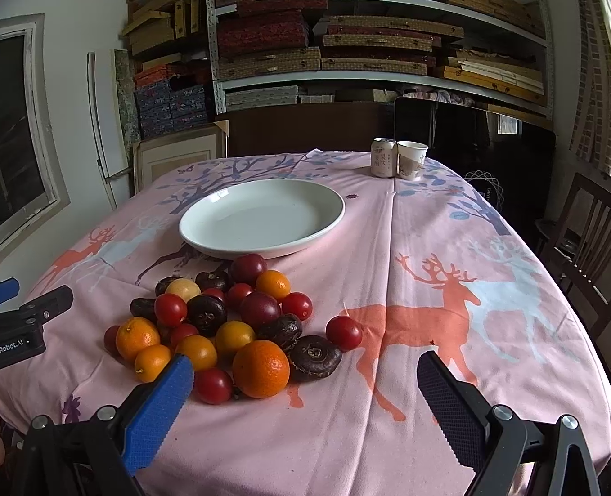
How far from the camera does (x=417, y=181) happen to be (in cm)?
59.4

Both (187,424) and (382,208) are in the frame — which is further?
(382,208)

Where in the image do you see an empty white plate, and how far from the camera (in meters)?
[262,217], 0.459 meters

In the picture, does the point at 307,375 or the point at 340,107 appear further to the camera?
the point at 340,107

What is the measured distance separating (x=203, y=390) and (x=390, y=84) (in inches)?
62.10

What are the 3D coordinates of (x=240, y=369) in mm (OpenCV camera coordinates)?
(-48, 87, 184)

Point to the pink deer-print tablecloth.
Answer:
(417, 352)

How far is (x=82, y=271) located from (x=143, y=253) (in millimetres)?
127

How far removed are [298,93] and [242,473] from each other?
5.061 ft

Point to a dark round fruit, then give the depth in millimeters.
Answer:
[316,357], 206 millimeters

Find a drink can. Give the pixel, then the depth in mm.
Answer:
[383,157], 607 mm

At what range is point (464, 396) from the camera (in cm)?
6.9

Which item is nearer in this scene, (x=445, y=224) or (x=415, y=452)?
(x=415, y=452)

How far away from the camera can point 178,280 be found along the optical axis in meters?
0.270

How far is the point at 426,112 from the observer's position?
1.120m

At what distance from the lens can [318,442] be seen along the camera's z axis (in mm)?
151

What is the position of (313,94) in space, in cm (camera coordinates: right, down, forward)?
(4.3, -84.0, 134.9)

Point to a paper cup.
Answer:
(411, 159)

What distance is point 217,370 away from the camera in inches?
7.41

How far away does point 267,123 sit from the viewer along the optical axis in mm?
1357

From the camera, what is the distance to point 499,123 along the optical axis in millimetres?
1045

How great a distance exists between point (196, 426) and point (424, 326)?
220 mm
